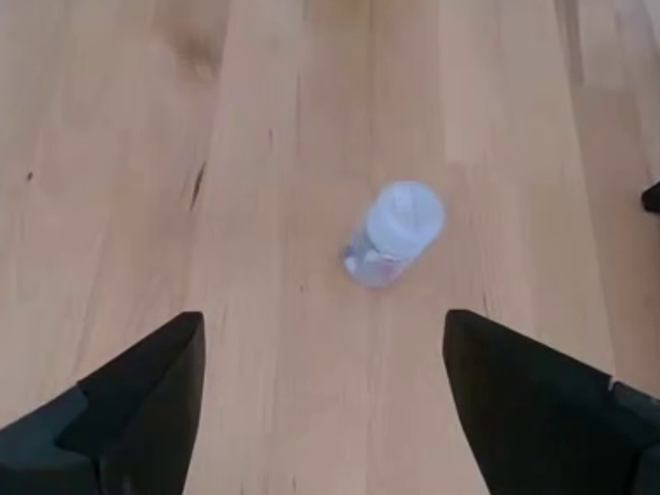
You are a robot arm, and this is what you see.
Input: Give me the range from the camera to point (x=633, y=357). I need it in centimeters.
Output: 32.6 cm
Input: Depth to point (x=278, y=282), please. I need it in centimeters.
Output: 29.6 cm
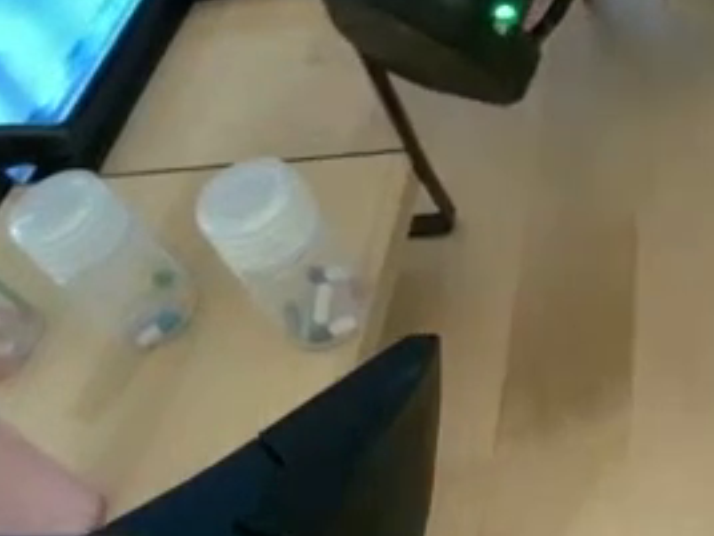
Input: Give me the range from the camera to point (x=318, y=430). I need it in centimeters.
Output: 8.0 cm
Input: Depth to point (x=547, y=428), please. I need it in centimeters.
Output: 29.6 cm
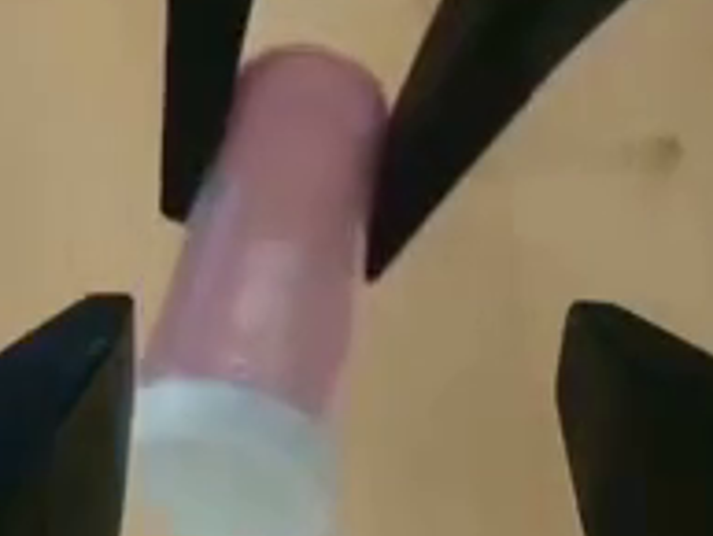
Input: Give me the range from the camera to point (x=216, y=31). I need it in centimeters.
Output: 14.8 cm
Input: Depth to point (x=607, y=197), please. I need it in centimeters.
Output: 27.5 cm
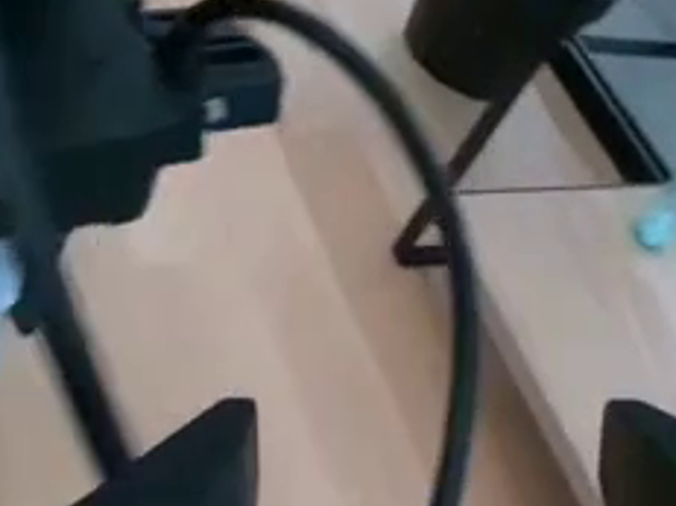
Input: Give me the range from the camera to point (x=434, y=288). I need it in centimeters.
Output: 47.9 cm
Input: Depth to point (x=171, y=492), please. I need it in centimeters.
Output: 8.2 cm
